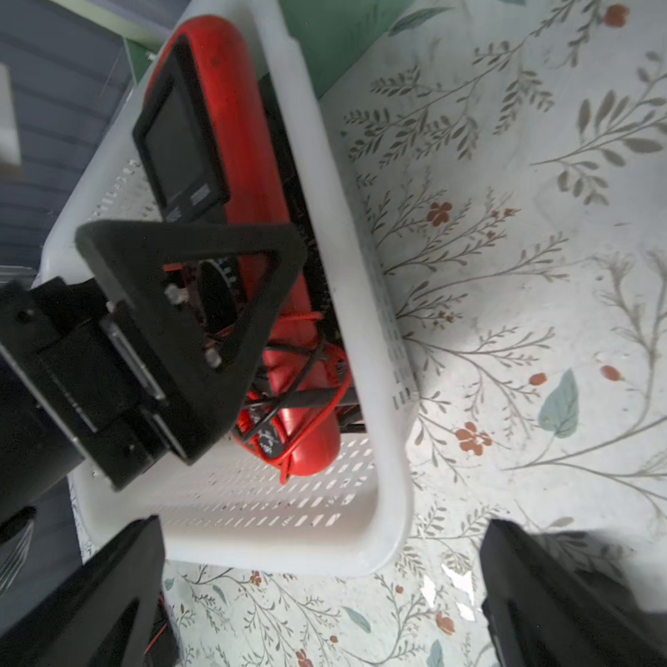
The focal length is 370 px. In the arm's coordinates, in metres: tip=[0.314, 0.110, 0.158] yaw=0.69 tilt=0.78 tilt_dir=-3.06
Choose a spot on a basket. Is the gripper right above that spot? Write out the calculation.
Basket: at (386, 462)
Where the gripper would land: (498, 412)
Offset right in the image ≈ -0.010 m
Offset up in the image ≈ 0.003 m
Image right, in the arm's axes = (cos(yaw), sin(yaw)) = (cos(0.69), sin(0.69)) = (0.771, 0.637)
Image up, in the arm's axes = (-sin(yaw), cos(yaw)) = (-0.637, 0.771)
Move = offset right × image right + offset up × image up = -0.010 × (0.771, 0.637) + 0.003 × (-0.637, 0.771) = (-0.010, -0.004) m
Target = tip + move = (0.314, 0.110) + (-0.010, -0.004) = (0.304, 0.106) m
Distance to move = √((-0.010)² + (-0.004)²) = 0.011 m
Lined up (within 0.02 m)? 0.011 < 0.02, so yes
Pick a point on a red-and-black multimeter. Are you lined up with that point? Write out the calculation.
Red-and-black multimeter: at (247, 144)
Where the gripper would land: (498, 412)
Offset right in the image ≈ -0.070 m
Offset up in the image ≈ 0.120 m
Image right, in the arm's axes = (cos(yaw), sin(yaw)) = (cos(0.69), sin(0.69)) = (0.771, 0.637)
Image up, in the arm's axes = (-sin(yaw), cos(yaw)) = (-0.637, 0.771)
Move = offset right × image right + offset up × image up = -0.070 × (0.771, 0.637) + 0.120 × (-0.637, 0.771) = (-0.130, 0.048) m
Target = tip + move = (0.314, 0.110) + (-0.130, 0.048) = (0.184, 0.158) m
Distance to move = √((-0.130)² + 0.048²) = 0.139 m
Lined up (within 0.02 m)? 0.139 ≥ 0.02, so no
